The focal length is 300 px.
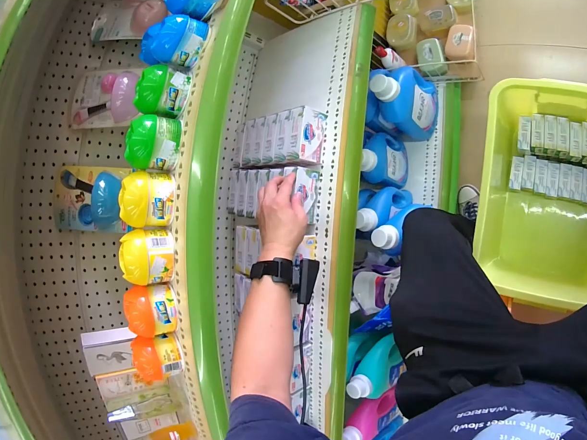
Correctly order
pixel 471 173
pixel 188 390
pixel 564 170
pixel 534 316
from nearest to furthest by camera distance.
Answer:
pixel 188 390 → pixel 534 316 → pixel 564 170 → pixel 471 173

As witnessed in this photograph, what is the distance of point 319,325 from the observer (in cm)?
54.7

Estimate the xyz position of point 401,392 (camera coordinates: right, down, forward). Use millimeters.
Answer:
(147, 257, 364)

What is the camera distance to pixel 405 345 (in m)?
0.412

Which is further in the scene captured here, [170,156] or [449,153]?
[449,153]

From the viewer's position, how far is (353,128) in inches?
20.27

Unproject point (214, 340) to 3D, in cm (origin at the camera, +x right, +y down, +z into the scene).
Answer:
(-10.2, 14.0, 32.8)

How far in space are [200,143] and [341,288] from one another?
13.85 inches

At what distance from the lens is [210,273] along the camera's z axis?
323 mm

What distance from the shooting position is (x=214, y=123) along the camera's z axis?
31.9cm

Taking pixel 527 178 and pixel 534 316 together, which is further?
pixel 527 178

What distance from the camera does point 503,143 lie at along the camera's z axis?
0.652 m

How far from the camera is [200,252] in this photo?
320mm

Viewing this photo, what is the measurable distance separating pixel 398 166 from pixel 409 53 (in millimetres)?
394

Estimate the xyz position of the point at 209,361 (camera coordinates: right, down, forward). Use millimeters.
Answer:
(-116, 174, 336)

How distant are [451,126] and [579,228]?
0.502 metres

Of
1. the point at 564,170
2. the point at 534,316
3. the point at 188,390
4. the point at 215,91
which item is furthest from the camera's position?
the point at 564,170

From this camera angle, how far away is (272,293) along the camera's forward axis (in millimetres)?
401

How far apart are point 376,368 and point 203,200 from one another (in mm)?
559

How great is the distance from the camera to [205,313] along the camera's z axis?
0.325m

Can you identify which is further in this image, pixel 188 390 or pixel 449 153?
pixel 449 153

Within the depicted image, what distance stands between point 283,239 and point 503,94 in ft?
1.937

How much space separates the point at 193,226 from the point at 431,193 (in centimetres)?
66.8
